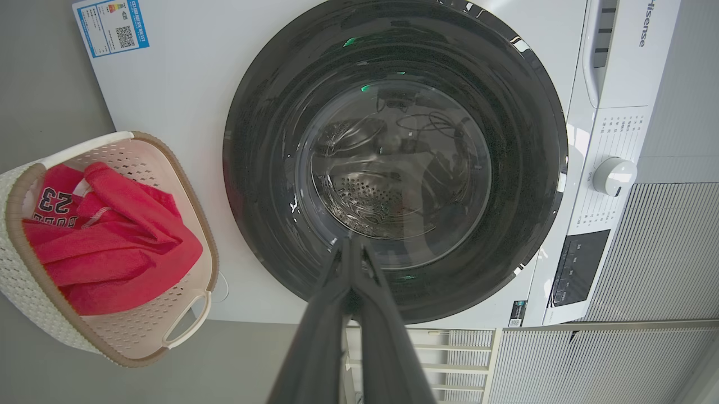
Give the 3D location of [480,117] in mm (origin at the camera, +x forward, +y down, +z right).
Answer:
(352, -100, 157)

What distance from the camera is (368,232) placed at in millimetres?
465

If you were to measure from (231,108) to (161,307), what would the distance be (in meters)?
0.318

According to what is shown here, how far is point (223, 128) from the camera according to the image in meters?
0.390

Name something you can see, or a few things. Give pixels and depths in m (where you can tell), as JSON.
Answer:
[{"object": "basket", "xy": [46, 305]}, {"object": "door", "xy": [394, 163], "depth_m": 0.419}]

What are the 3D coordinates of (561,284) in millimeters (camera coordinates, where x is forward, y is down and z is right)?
(446, 148, 338)

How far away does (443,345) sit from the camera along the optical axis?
1.313 meters

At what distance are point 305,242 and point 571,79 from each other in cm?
41.1

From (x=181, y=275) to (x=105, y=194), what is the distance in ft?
0.437

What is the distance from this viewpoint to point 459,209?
41.4 centimetres

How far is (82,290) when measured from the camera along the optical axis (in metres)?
0.296

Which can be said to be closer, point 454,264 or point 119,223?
point 119,223

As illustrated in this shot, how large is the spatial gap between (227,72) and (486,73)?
32.6 cm

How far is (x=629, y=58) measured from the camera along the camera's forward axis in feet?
1.013

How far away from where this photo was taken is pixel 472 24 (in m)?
0.289

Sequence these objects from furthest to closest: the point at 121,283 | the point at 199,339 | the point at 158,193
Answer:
1. the point at 199,339
2. the point at 158,193
3. the point at 121,283

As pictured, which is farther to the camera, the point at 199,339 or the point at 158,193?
the point at 199,339

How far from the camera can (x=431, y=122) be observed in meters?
0.382
